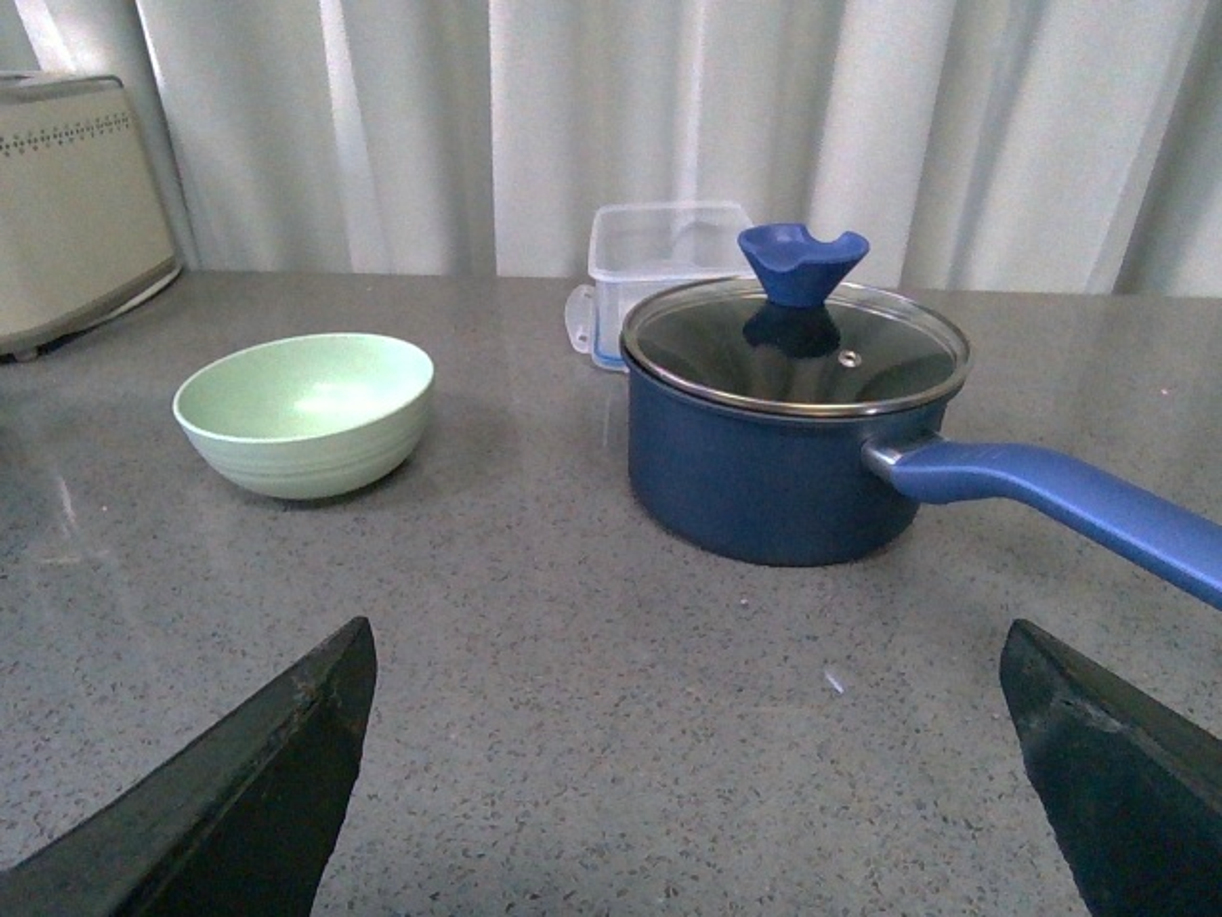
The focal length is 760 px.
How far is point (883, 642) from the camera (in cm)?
32.6
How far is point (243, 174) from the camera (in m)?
0.725
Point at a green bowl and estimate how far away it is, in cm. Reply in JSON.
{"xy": [302, 419], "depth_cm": 47.3}
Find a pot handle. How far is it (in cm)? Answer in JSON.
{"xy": [1135, 524], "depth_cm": 23.8}
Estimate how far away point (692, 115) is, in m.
0.677
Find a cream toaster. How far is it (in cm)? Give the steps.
Position in the image: (86, 243)
Edges: (90, 77), (90, 325)
Size in pixels = 325 - 77 = 248 px
True size: about 21.3 cm
Distance from the camera = focal length * true size / size in pixels = 760 * 21.3 / 248 = 65.3 cm
